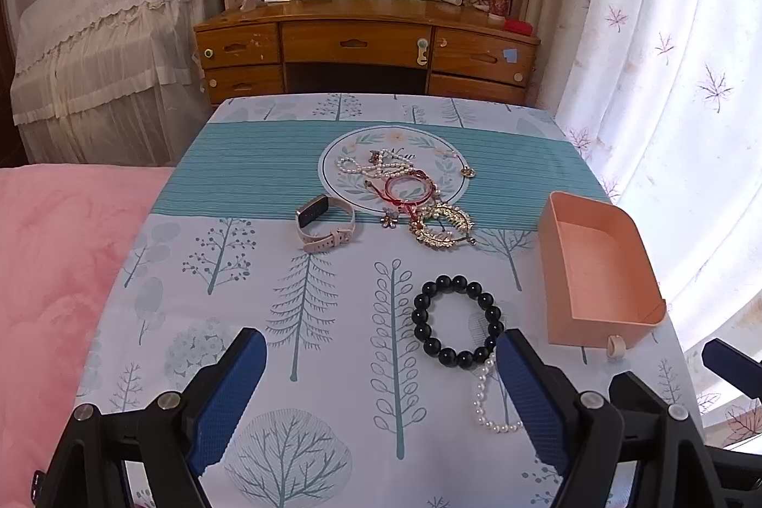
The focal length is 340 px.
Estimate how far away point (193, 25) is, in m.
0.977
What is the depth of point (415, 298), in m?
0.299
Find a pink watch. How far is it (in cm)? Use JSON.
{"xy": [313, 243], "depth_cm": 33.2}
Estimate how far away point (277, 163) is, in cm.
44.3
